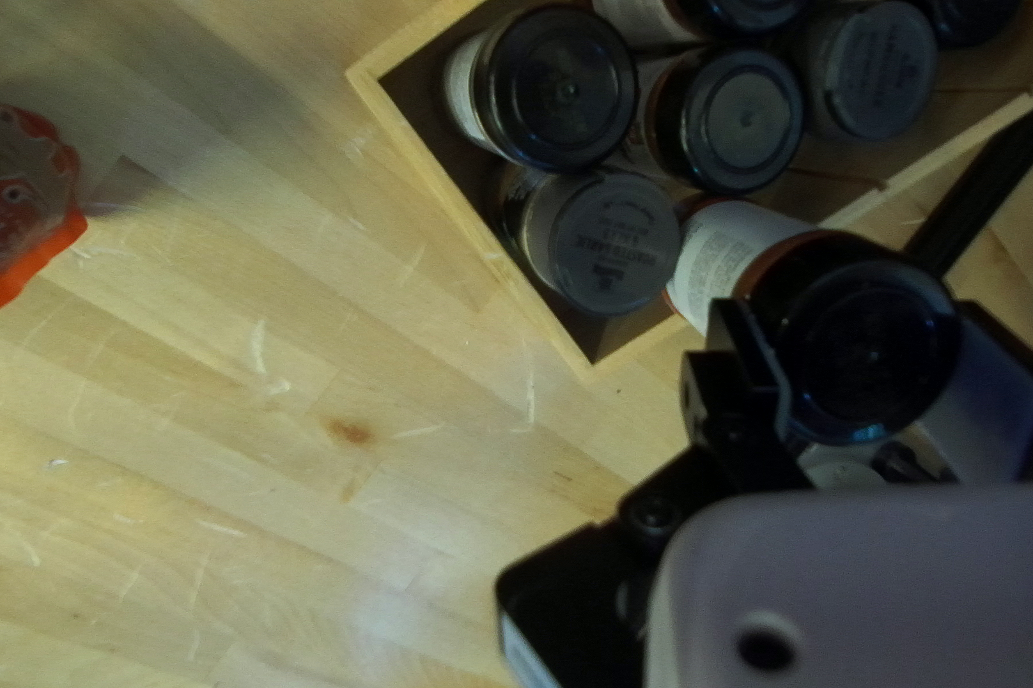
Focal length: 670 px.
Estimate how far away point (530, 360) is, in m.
0.335
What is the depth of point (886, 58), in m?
0.209
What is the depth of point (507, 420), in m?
0.340
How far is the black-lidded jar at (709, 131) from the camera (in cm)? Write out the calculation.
True span ≈ 4.1 cm
Edges: (695, 187), (733, 46)
Apparent span = √((733 − 695)² + (187 − 46)²) = 146 px
Depth = focal length × true span ÷ apparent span = 670 × 4.1 ÷ 146 = 18.8 cm
